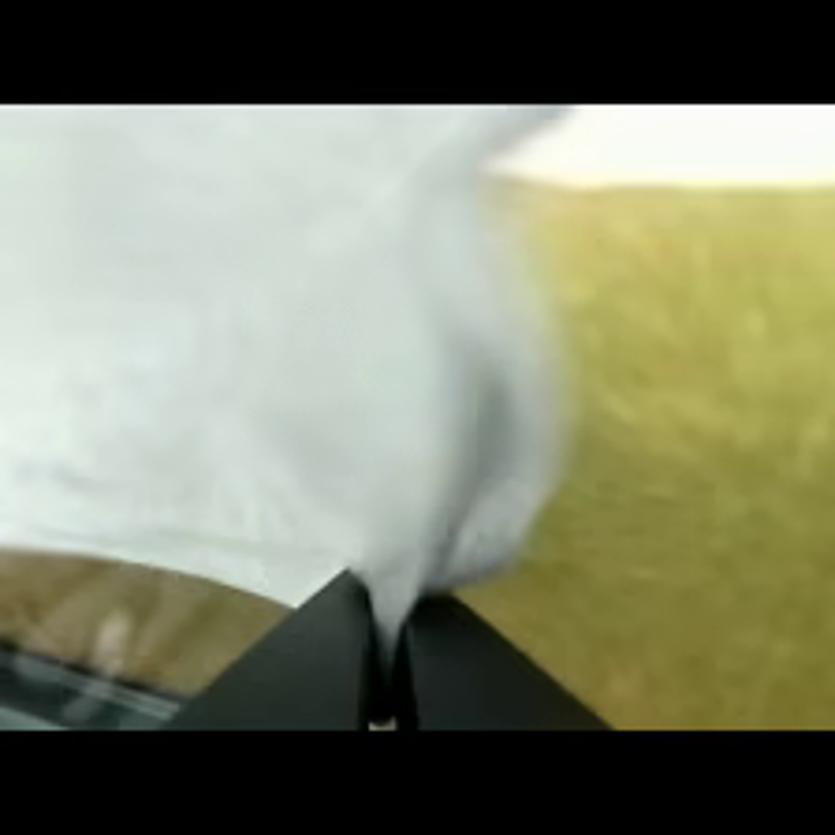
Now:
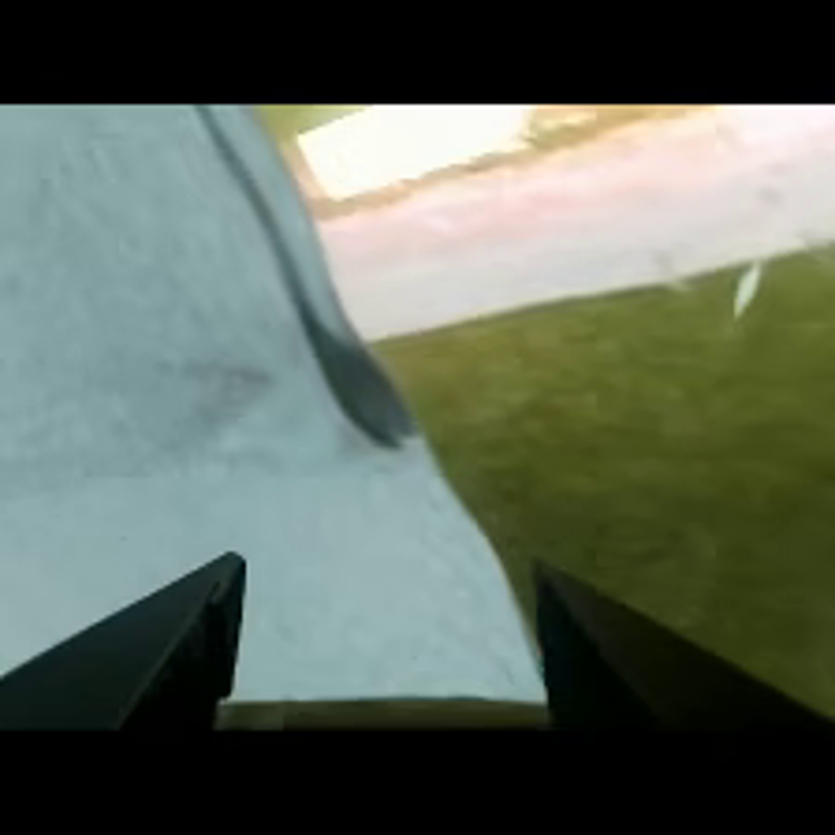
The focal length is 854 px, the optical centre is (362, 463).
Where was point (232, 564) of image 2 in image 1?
on the gripper
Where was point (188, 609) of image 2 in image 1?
on the gripper
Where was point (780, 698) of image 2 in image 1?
on the gripper
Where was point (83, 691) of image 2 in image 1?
on the gripper
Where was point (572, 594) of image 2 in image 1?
on the gripper
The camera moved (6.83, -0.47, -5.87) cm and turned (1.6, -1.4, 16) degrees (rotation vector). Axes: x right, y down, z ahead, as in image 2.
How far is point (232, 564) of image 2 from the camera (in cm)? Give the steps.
In image 1: it moves with the camera, so can't triangulate
Depth by eye ≈ 15.9 cm
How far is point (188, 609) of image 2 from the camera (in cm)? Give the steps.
In image 1: it moves with the camera, so can't triangulate
Depth by eye ≈ 13.6 cm
